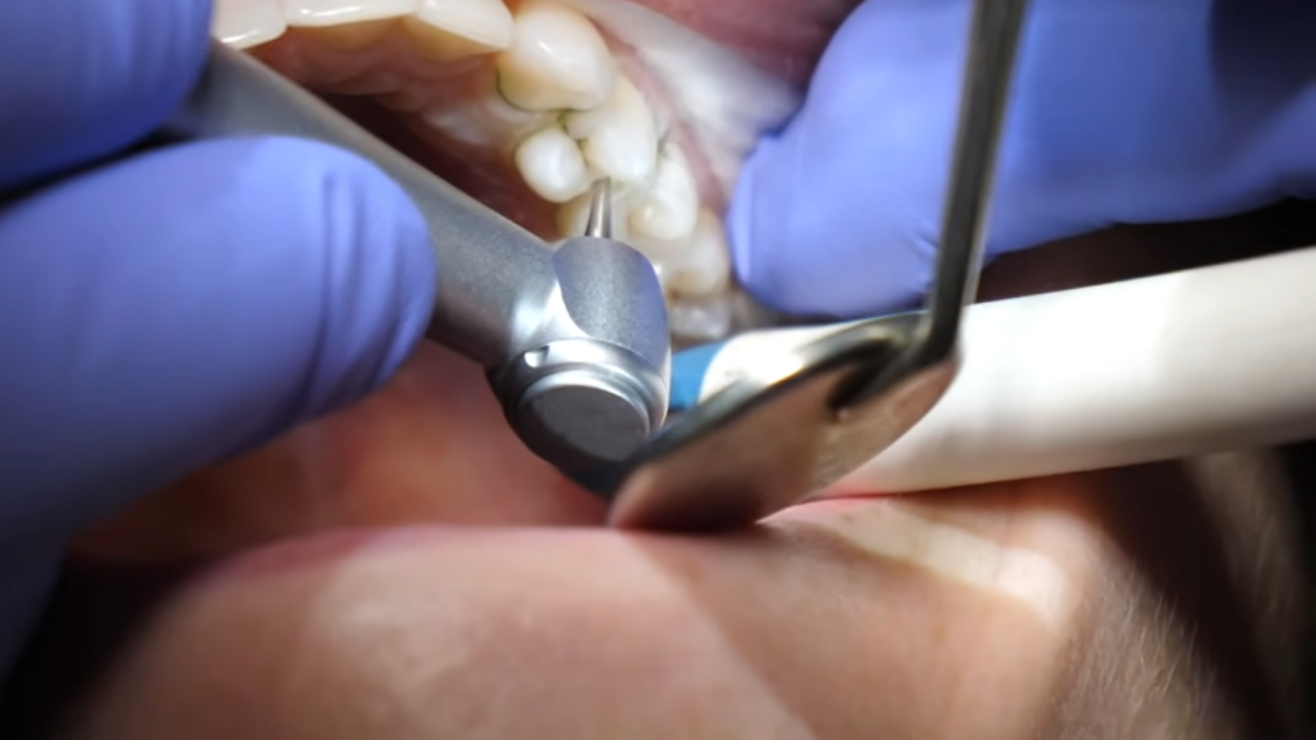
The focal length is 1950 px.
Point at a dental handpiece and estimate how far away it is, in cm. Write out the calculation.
Pixel: (494, 282)
Opposite edges: (213, 55), (662, 415)
Size in pixels = √((662 - 213)² + (415 - 55)²) = 576 px
Actual size ≈ 3.7 cm
Distance = focal length · actual size / size in pixels = 1950 · 3.7 / 576 = 12.5 cm
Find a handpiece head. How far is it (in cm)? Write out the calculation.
Pixel: (596, 356)
Opposite edges: (573, 471), (606, 181)
Size in pixels = √((606 - 573)² + (471 - 181)²) = 292 px
Actual size ≈ 1.9 cm
Distance = focal length · actual size / size in pixels = 1950 · 1.9 / 292 = 12.7 cm
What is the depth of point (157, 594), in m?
0.119
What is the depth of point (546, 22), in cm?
14.2
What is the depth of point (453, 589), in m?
0.116
